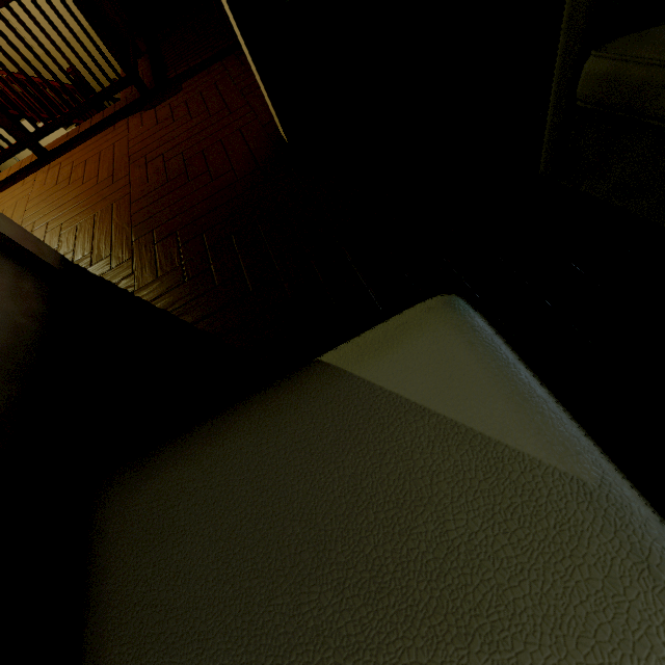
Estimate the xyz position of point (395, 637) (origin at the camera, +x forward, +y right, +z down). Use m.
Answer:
(0.44, 0.08, 0.40)

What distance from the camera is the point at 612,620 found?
0.39 m

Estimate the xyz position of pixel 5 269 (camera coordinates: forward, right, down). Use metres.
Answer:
(1.69, -1.66, -0.32)

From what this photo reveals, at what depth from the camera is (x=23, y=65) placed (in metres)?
6.84

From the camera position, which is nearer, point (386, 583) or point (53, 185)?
point (386, 583)

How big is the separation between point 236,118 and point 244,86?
0.46 meters

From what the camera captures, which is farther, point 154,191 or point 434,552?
point 154,191

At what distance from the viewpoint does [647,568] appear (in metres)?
0.40

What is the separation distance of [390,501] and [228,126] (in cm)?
257

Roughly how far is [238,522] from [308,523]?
13cm

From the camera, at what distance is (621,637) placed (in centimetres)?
38

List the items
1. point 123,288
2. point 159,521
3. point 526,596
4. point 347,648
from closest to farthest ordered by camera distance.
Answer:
point 526,596
point 347,648
point 159,521
point 123,288

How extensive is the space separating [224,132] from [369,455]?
2.43 meters

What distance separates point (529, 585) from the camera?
423 millimetres

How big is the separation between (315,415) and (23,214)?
3.39 m

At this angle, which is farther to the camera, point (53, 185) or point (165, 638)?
point (53, 185)

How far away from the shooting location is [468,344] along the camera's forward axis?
606mm

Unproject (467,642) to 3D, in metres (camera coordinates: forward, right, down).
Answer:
(0.42, 0.17, 0.39)

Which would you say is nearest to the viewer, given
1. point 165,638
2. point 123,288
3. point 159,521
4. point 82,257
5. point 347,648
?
point 347,648

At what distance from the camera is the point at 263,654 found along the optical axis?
47cm

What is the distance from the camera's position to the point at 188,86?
9.66 ft

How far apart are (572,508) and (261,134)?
2324mm

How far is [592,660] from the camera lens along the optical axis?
1.24 ft
